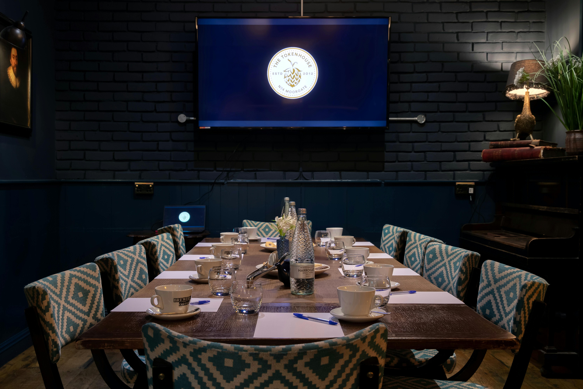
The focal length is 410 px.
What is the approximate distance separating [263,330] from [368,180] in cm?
281

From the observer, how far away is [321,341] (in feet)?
2.64

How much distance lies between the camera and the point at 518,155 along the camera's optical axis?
3.12 meters

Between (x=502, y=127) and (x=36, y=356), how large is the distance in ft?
12.5

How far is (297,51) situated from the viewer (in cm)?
358

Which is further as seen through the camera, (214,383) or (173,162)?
(173,162)

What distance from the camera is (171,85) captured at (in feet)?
12.0

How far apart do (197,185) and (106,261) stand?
207 centimetres

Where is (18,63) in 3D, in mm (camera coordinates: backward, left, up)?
(-2939, 1953, 937)

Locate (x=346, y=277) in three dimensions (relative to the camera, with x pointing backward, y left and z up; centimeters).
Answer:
(-165, -22, -33)

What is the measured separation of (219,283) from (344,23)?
2872 mm

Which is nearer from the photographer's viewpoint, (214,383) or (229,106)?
(214,383)

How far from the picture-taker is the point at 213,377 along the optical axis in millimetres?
684

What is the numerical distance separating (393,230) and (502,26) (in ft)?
7.66

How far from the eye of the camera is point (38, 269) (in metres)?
3.24

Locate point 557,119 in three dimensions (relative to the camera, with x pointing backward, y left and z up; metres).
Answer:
(-3.44, -2.22, 0.63)

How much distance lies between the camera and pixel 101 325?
106 cm

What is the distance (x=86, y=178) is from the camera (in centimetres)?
365

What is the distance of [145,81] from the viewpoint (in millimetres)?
3656

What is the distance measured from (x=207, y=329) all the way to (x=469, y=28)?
372cm
